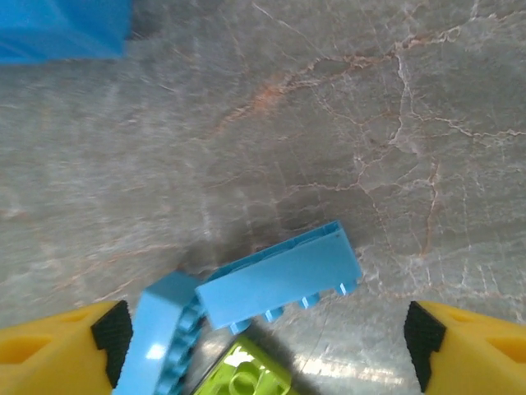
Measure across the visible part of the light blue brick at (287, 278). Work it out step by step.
Real size ≈ 6.3 cm
Edge pixels: (206, 311), (352, 252)
Size in the image = √((352 − 206)² + (311 − 252)²) = 157 px
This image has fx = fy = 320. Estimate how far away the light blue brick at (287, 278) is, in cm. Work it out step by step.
Depth = focal length × real size / size in the image = 320 × 6.3 / 157 = 12.8 cm
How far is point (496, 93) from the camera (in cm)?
13.6
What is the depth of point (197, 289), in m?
0.13
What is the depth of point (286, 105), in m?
0.15
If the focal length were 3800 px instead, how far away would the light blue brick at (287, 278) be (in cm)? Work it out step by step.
Depth = focal length × real size / size in the image = 3800 × 6.3 / 157 = 152.5 cm
